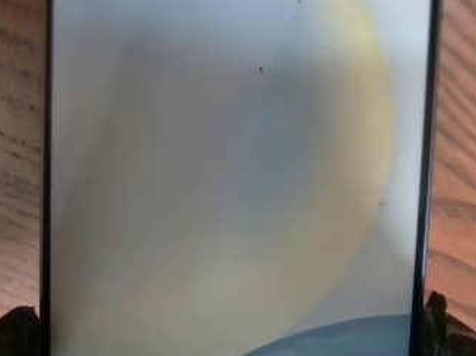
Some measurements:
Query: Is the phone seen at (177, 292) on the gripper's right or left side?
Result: left
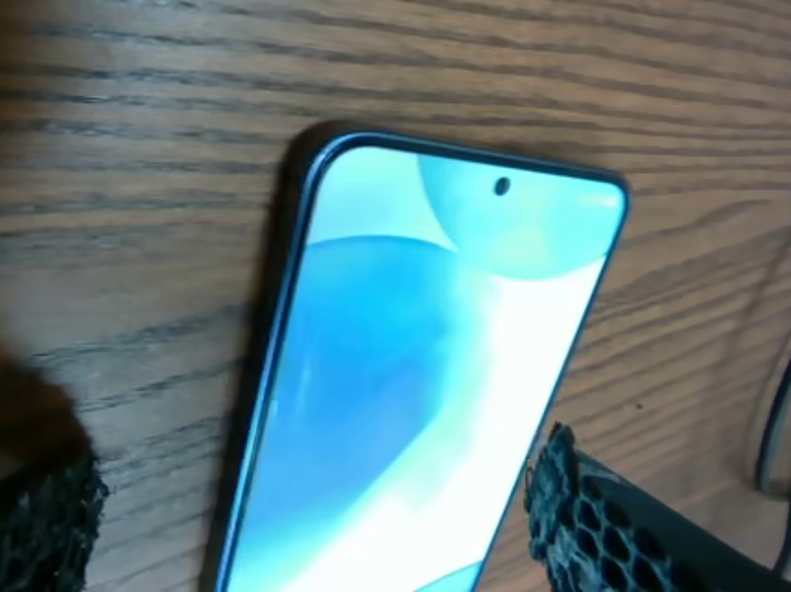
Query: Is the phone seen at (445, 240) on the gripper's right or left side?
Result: right
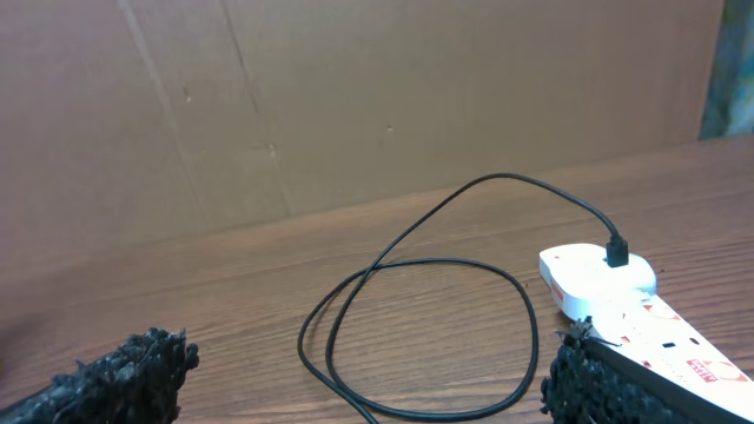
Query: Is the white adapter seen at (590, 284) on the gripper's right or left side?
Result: right
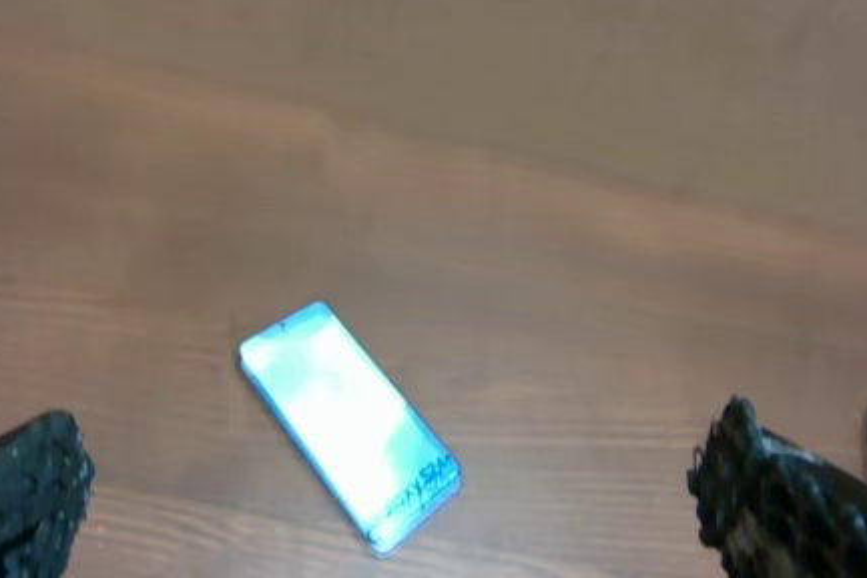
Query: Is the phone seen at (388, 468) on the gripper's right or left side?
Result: left
